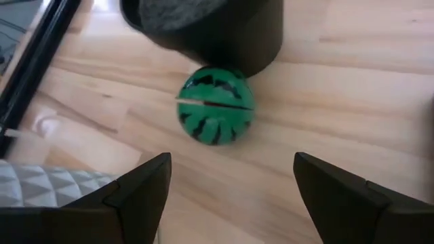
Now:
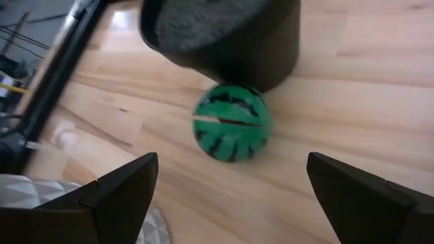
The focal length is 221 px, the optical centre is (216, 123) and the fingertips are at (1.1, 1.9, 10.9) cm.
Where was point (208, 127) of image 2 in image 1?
[192, 110]
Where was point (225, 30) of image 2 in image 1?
[208, 10]
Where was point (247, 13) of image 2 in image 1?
out of view
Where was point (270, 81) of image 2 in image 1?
[256, 65]
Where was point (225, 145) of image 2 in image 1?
[208, 127]
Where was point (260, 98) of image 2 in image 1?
[244, 82]
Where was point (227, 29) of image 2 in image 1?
[210, 9]
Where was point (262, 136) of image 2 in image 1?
[245, 119]
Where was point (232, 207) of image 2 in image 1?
[216, 189]
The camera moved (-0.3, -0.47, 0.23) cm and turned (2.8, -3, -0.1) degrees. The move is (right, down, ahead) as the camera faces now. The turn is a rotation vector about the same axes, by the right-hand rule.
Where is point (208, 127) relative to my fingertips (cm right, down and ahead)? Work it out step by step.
In image 1: (192, 110)
Lens distortion: small
Corrected for the turn = (192, 110) rotated by (-2.8, 3, 0.1) degrees = (204, 121)
Parallax in y = 121 - 127 = -6 px, too small to triangulate
Estimated depth ≈ 15.5 cm
Right of the camera = (x - centre x) × depth / focal length = (208 - 216) × 15.5 / 221 = -0.6 cm
Down from the camera = (y - centre y) × depth / focal length = (127 - 123) × 15.5 / 221 = 0.3 cm
Offset = (right, down, depth) - fingertips = (-0.6, 0.3, 15.5) - (1.1, 1.9, 10.9) = (-1.7, -1.6, 4.6) cm
If I closed now, would that point be between the fingertips? no
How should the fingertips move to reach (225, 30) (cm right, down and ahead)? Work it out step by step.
In image 1: (208, 10)
Lens distortion: small
Corrected for the turn = (208, 10) rotated by (-2.8, 3, 0.1) degrees = (220, 23)
Parallax in y = 23 - 30 = -7 px, too small to triangulate
Estimated depth ≈ 14.6 cm
Right of the camera = (x - centre x) × depth / focal length = (225 - 216) × 14.6 / 221 = 0.6 cm
Down from the camera = (y - centre y) × depth / focal length = (30 - 123) × 14.6 / 221 = -6.1 cm
Offset = (right, down, depth) - fingertips = (0.6, -6.1, 14.6) - (1.1, 1.9, 10.9) = (-0.5, -8.0, 3.7) cm
If I closed now, would that point be between the fingertips? no
